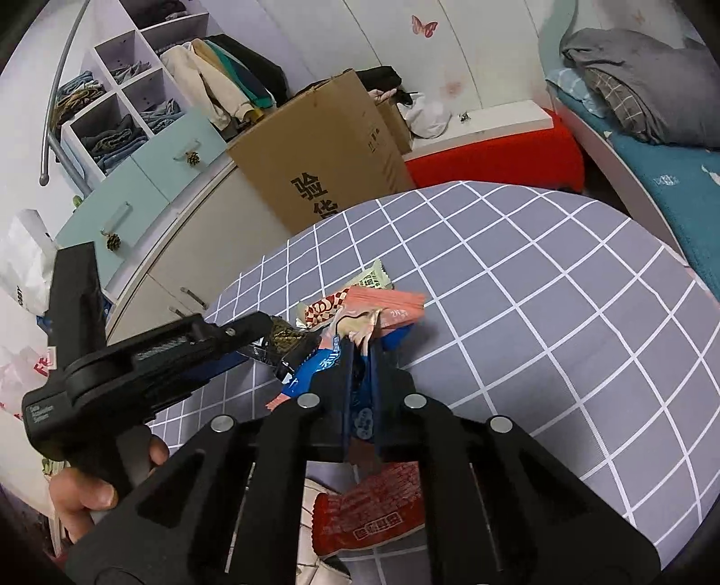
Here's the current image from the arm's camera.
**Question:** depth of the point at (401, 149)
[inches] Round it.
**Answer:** 43in

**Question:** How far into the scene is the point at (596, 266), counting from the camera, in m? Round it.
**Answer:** 0.12m

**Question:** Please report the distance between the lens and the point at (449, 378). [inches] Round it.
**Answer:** 5in

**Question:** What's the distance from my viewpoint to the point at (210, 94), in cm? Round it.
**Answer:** 81cm

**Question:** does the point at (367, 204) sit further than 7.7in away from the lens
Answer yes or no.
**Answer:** yes

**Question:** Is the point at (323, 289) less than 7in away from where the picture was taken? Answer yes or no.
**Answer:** no

